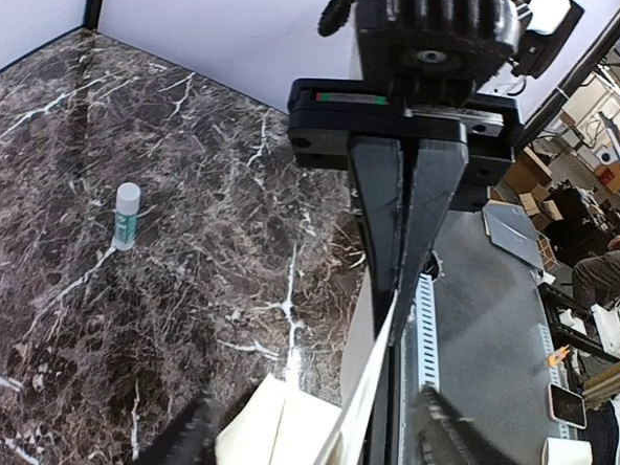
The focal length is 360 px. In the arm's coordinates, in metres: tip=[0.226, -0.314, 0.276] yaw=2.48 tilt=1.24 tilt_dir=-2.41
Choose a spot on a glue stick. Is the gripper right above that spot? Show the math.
Glue stick: pixel (127, 202)
Where the gripper would land: (188, 459)
Offset right in the picture ≈ -0.111 m
Offset up in the picture ≈ 0.204 m
Picture right, in the arm's axes = (cos(yaw), sin(yaw)) = (cos(2.48), sin(2.48)) = (-0.789, 0.614)
Picture up, in the arm's axes = (-sin(yaw), cos(yaw)) = (-0.614, -0.789)
Move = offset right × picture right + offset up × picture up = -0.111 × (-0.789, 0.614) + 0.204 × (-0.614, -0.789) = (-0.038, -0.229) m
Goal = tip + move = (0.226, -0.314) + (-0.038, -0.229) = (0.188, -0.543) m
Distance to move = √((-0.038)² + (-0.229)²) = 0.232 m
Lined up (within 0.02 m)? 0.232 ≥ 0.02, so no
